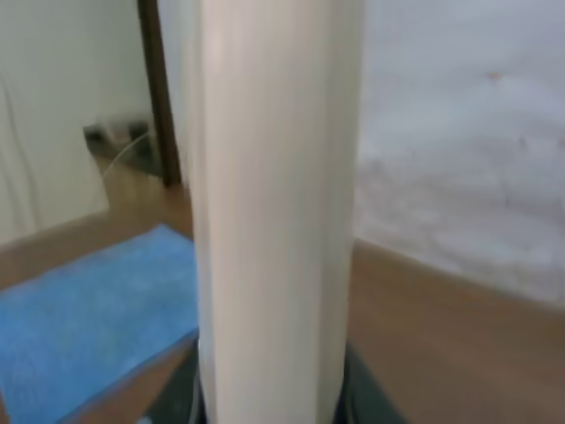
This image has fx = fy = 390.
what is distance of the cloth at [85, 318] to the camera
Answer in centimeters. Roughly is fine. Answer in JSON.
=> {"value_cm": 49}
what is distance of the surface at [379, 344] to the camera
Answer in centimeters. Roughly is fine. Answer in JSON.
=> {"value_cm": 41}
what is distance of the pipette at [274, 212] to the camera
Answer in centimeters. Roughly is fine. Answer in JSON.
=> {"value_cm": 5}
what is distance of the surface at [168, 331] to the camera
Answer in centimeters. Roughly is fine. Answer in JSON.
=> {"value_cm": 45}
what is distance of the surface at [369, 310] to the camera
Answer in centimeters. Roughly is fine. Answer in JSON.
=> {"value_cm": 47}
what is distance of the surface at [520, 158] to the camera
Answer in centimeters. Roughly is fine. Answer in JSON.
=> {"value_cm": 43}
